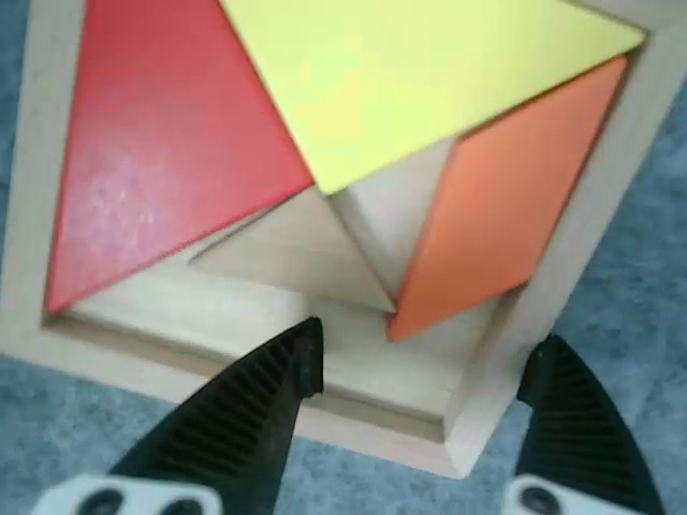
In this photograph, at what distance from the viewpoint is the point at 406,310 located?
12.3cm

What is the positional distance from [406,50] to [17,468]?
6.09 inches

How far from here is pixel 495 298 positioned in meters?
0.128

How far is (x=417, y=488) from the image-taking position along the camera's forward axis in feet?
0.464

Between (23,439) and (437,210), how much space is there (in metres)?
0.130

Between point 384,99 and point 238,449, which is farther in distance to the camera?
point 384,99

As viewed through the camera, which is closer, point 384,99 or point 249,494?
point 249,494

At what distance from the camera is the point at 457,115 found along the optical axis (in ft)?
0.354

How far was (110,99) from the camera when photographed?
112 millimetres

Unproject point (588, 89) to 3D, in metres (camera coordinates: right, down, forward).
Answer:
(0.054, -0.035, 0.105)

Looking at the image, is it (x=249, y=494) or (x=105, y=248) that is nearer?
(x=249, y=494)

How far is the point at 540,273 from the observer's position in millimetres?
118

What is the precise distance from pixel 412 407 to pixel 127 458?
0.082 metres

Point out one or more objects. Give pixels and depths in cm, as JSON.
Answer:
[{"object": "yellow triangle", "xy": [419, 74], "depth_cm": 10.5}, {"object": "orange parallelogram", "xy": [506, 204], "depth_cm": 11.3}, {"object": "tray", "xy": [514, 364], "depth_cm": 12.6}, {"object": "red triangle", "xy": [161, 161], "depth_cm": 11.6}]

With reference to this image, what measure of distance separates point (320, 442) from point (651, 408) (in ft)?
0.295

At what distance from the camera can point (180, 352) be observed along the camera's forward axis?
13.6 centimetres

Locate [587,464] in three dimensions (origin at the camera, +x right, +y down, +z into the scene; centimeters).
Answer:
(4.1, 3.5, 8.1)

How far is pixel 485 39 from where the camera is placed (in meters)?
0.103
